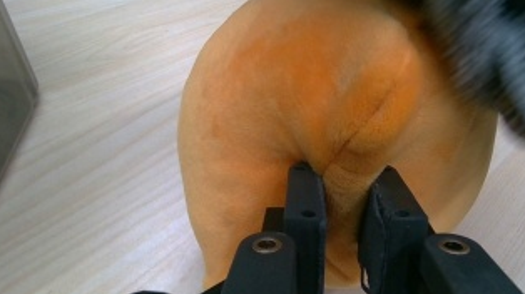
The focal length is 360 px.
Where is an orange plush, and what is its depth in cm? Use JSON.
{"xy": [320, 89], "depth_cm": 8.6}
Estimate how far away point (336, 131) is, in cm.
8.7
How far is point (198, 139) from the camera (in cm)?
10.8
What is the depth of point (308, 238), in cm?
7.6
